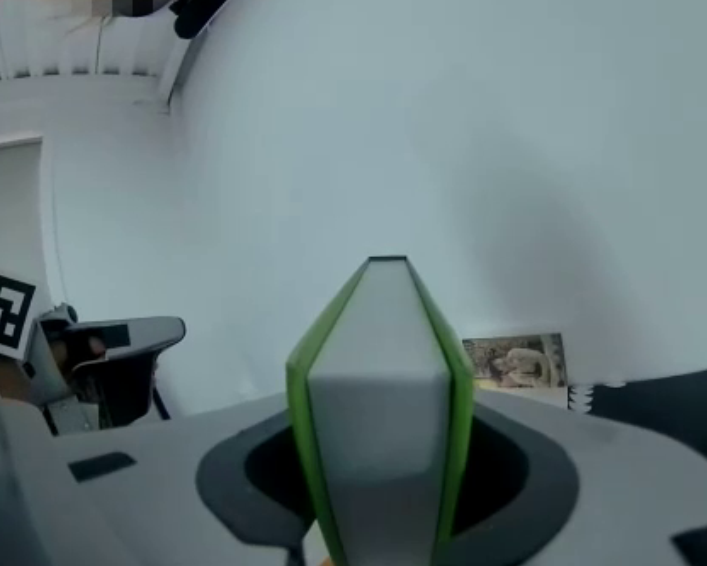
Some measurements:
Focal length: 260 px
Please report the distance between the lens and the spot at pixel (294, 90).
Around 0.758 meters
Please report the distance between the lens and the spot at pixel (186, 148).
Around 1.625 meters
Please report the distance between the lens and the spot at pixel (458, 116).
Around 0.452 meters
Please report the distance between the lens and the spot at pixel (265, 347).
Around 1.369 meters
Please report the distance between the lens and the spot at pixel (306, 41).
Around 0.670 meters
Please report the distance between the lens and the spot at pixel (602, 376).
Around 0.376 meters
